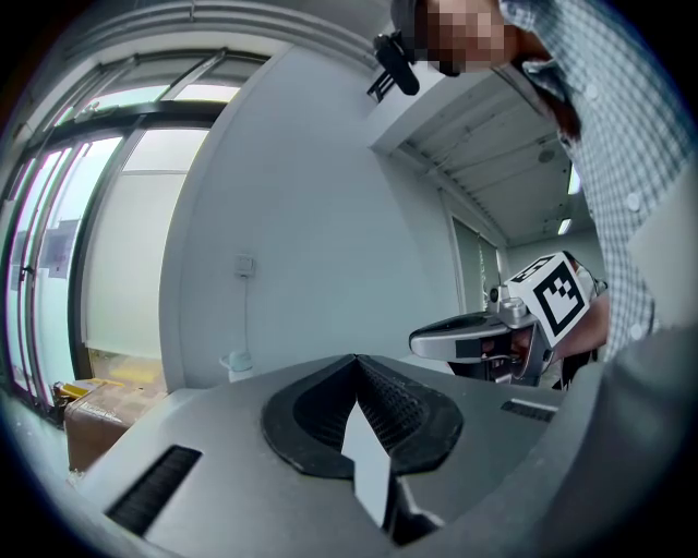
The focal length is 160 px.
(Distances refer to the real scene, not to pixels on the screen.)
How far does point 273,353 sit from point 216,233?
0.590 m

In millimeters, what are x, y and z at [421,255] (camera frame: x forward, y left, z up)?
(1285, -577, 190)

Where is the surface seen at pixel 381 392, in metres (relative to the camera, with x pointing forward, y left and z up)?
(0.085, -0.018, -0.068)

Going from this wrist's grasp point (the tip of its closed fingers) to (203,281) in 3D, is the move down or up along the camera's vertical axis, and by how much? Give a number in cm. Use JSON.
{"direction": "up", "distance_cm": 4.0}

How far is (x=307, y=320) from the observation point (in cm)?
75.2

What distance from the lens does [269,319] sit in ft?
2.199

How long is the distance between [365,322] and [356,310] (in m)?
0.097

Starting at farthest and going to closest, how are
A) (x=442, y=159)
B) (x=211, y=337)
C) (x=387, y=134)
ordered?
(x=442, y=159), (x=387, y=134), (x=211, y=337)

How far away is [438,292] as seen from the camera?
135.4 centimetres

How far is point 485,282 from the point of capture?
2.623 meters

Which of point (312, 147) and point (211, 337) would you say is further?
point (312, 147)

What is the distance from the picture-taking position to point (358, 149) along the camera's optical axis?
111.1 cm

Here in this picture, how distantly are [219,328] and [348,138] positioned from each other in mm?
1518

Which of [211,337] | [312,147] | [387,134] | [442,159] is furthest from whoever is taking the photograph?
[442,159]

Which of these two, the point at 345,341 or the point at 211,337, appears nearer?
the point at 211,337

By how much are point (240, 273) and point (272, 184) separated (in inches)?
19.32

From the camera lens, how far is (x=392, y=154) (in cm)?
130.6

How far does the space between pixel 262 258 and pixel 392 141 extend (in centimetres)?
141.7

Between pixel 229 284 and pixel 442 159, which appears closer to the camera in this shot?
pixel 229 284

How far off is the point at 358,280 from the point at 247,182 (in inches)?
31.35

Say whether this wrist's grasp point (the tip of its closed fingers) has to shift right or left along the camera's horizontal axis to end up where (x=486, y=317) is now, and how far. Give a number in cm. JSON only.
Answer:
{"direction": "right", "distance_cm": 15.0}

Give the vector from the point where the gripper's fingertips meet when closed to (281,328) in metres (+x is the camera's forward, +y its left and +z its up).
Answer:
(0.579, 0.319, -0.172)

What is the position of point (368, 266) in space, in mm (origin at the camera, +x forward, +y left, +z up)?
(981, -101, 73)

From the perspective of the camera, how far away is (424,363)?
0.689m

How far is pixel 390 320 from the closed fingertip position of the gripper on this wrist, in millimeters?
961

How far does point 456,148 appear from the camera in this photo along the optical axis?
131.5 centimetres

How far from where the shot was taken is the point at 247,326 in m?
0.617
